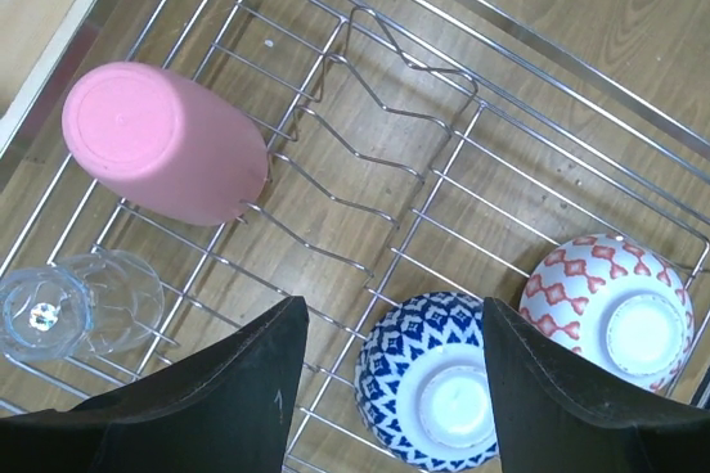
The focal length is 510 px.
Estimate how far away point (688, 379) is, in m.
0.39
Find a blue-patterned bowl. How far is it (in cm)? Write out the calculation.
Pixel: (421, 387)
Edge pixels: (413, 299), (431, 470)
Apparent size = √((431 - 413)² + (470 - 299)²) = 172 px
Physical size ≈ 10.3 cm
Distance from the camera = focal length × physical size / apparent size = 510 × 10.3 / 172 = 30.5 cm
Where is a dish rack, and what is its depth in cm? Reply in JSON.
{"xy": [444, 145], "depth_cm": 36.1}
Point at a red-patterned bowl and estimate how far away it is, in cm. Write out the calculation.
Pixel: (601, 296)
Edge pixels: (541, 262), (691, 345)
Apparent size = √((691 - 541)² + (345 - 262)²) = 171 px
Physical size ≈ 10.4 cm
Distance from the camera = focal length × physical size / apparent size = 510 × 10.4 / 171 = 31.0 cm
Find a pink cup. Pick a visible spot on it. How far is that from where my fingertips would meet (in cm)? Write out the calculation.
Where the fingertips would meet: at (393, 308), depth ≈ 14.9 cm
Pink cup: at (149, 133), depth ≈ 21.5 cm
Ahead = object depth - fingertip depth = 21.5 - 14.9 = 6.6 cm
Right of the fingertips ≈ -10.8 cm
Down from the fingertips ≈ -6.7 cm
Straight-line distance = √(ahead² + right² + down²) = √(6.6² + (-10.8)² + (-6.7)²) = 14.3 cm
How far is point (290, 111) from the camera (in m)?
0.35
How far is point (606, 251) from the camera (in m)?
0.32
